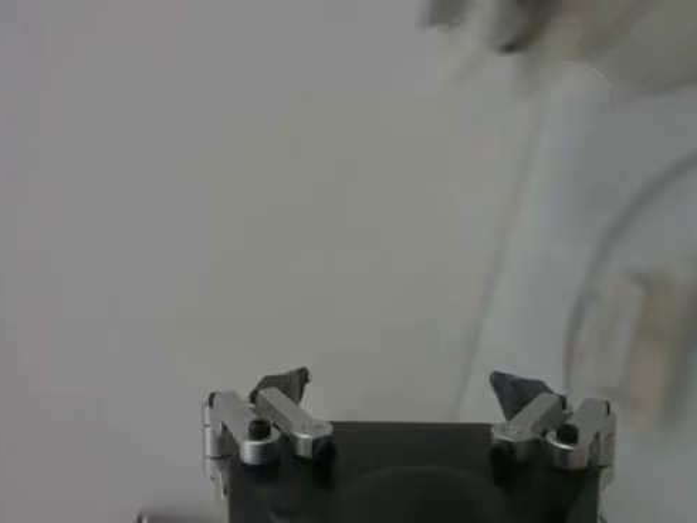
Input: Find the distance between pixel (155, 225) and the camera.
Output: Close to 27.2 in.
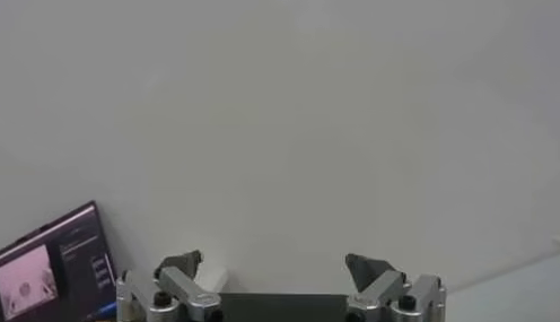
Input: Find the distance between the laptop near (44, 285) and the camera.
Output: Close to 29.9 in.
